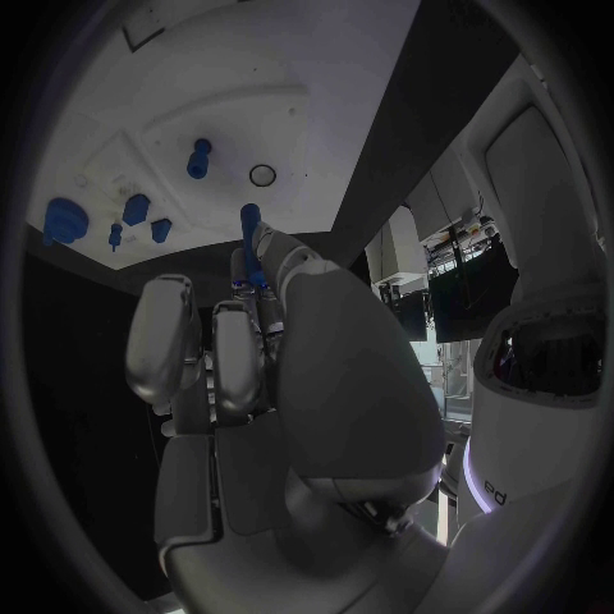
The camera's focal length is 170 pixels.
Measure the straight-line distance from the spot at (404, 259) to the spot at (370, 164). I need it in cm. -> roughly 155.5 cm
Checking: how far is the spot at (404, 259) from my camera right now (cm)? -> roughly 141.1 cm
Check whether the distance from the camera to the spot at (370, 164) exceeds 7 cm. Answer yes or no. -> yes
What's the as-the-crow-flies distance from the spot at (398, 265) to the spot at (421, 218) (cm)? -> roughly 53.6 cm
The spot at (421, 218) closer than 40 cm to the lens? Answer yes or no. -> no
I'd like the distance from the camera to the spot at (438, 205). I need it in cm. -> roughly 73.4 cm
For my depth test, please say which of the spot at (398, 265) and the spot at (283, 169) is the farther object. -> the spot at (398, 265)
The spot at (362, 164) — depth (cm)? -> roughly 13.6 cm
